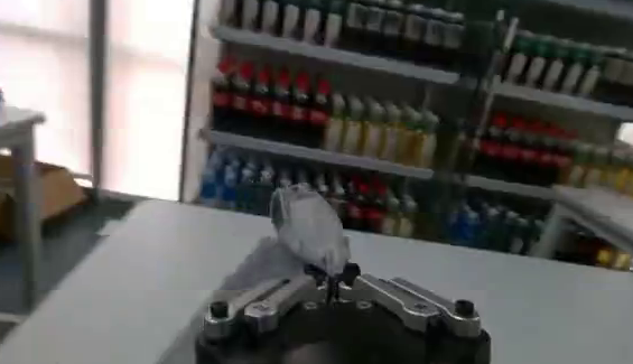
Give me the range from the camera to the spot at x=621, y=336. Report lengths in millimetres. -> 523 mm, roughly.
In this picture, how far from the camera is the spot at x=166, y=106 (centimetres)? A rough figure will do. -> 192 cm, roughly.
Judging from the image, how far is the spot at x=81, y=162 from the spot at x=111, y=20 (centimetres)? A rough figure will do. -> Roughly 78 cm in a straight line.
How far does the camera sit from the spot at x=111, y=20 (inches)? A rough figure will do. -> Depth: 70 in.
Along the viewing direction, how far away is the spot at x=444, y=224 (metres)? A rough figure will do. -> Depth: 1.40 m.
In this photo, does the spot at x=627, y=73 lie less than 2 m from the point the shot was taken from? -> yep
